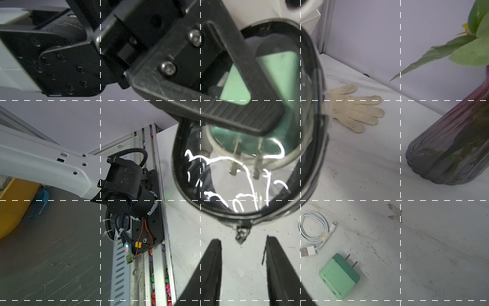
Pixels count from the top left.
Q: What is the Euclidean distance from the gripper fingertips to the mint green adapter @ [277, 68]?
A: 9.0 cm
